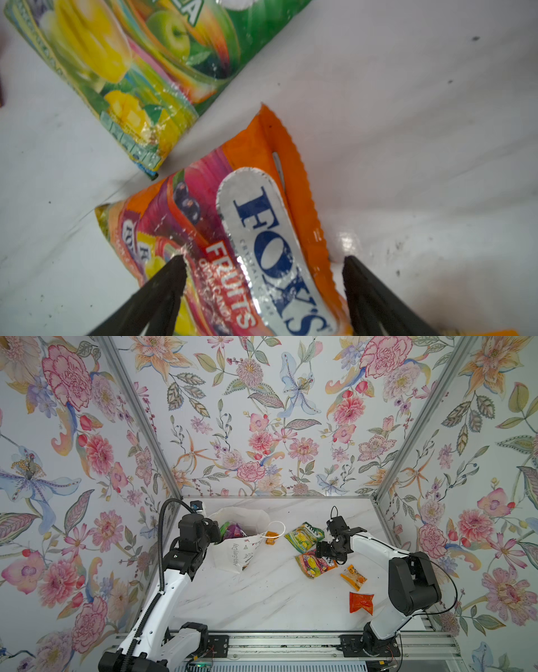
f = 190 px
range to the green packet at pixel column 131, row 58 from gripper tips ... 123 millimeters
